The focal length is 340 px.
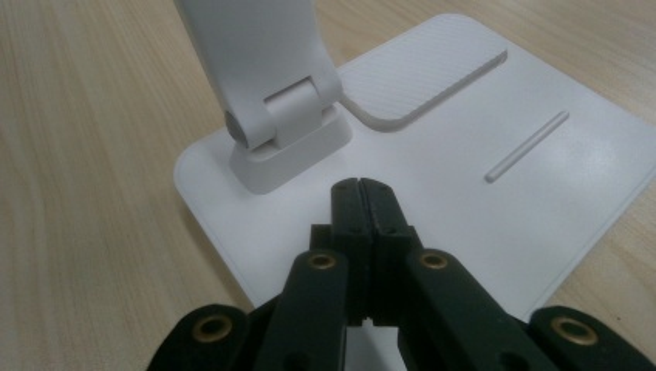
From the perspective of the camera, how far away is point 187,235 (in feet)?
0.426

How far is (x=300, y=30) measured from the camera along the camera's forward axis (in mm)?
100

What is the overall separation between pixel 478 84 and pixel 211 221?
0.417ft

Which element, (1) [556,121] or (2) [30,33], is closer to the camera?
(1) [556,121]

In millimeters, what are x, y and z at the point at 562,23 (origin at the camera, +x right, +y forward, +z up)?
(147, 209, 101)

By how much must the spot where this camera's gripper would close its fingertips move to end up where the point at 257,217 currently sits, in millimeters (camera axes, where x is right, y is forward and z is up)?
(-33, 4, -4)

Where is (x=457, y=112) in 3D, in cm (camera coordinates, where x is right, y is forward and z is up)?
(5.5, 14.2, 3.1)

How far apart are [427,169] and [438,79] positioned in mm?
45

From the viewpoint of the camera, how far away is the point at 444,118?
0.460ft

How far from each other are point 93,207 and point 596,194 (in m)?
0.195

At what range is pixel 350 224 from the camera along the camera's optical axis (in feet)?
0.257

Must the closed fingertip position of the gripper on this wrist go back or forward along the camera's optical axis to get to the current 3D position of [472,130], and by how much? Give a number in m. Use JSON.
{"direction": "forward", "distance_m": 0.025}

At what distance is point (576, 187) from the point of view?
0.124 m

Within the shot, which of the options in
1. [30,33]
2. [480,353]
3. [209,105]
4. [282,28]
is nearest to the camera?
[480,353]

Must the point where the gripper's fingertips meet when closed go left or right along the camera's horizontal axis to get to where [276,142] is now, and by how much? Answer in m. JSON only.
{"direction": "left", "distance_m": 0.026}

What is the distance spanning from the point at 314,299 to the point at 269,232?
0.060 meters

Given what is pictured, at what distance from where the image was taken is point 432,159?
5.10 inches

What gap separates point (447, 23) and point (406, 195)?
10.2cm

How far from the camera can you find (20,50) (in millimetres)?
194

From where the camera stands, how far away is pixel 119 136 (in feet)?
0.518

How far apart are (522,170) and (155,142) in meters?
0.157

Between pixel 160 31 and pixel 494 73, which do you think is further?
pixel 160 31

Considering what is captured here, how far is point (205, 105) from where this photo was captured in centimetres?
16.9

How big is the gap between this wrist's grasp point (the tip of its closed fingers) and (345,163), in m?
0.022

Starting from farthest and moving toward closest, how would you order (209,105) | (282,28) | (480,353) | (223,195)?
1. (209,105)
2. (223,195)
3. (282,28)
4. (480,353)

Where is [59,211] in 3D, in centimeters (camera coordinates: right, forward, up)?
(-10.9, 13.6, -1.0)

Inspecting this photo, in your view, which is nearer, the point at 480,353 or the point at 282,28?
the point at 480,353
